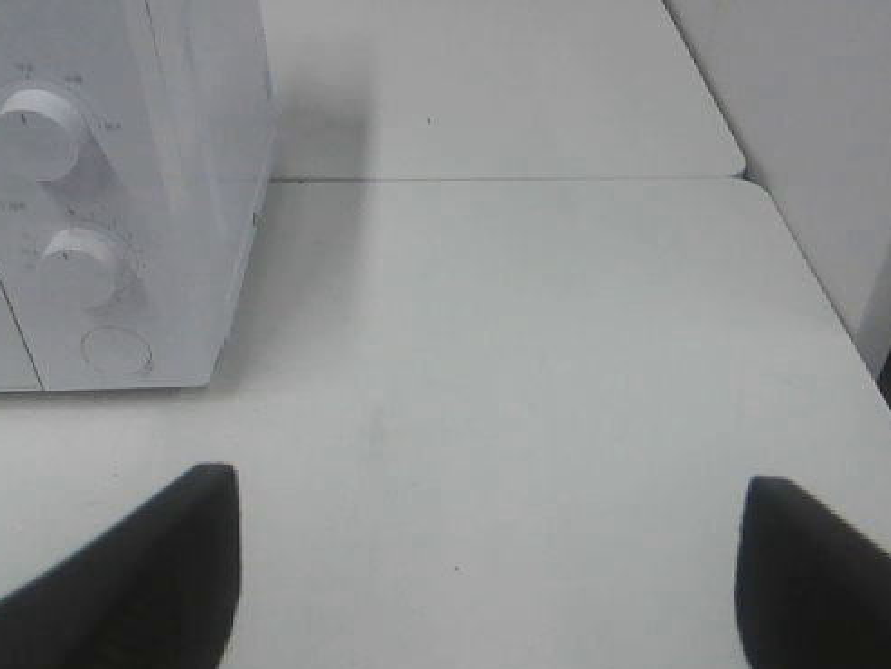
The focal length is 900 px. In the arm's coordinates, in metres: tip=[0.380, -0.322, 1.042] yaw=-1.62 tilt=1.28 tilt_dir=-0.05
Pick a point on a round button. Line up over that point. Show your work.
Round button: at (38, 131)
Going straight down, the gripper lands: below the picture
Error right in the picture ≈ -0.188 m
Error up in the picture ≈ 0.274 m
Picture right, in the arm's axes = (cos(yaw), sin(yaw)) = (cos(-1.62), sin(-1.62)) = (-0.049, -0.999)
Picture up, in the arm's axes = (-sin(yaw), cos(yaw)) = (0.999, -0.049)
Move = error right × picture right + error up × picture up = -0.188 × (-0.049, -0.999) + 0.274 × (0.999, -0.049) = (0.283, 0.174) m
New position = tip + move = (0.380, -0.322) + (0.283, 0.174) = (0.663, -0.148) m
Distance to move = √(0.283² + 0.174²) = 0.332 m
Already lined up (within 0.02 m)? 0.332 ≥ 0.02, so no
